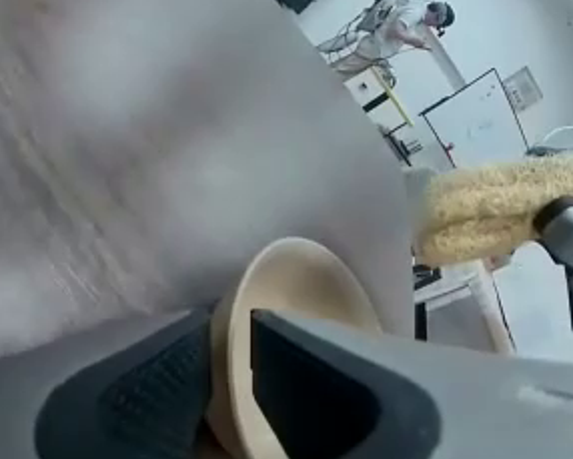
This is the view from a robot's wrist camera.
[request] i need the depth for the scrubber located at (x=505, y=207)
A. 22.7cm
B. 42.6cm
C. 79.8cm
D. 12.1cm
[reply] D. 12.1cm
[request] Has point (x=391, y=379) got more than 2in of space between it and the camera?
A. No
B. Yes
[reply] B. Yes
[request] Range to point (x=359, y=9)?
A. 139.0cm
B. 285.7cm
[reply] B. 285.7cm
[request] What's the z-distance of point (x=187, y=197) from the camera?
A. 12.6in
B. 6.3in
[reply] B. 6.3in
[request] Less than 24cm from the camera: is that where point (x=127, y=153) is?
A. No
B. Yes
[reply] B. Yes
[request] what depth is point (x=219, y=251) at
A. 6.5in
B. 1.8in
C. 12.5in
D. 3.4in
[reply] A. 6.5in
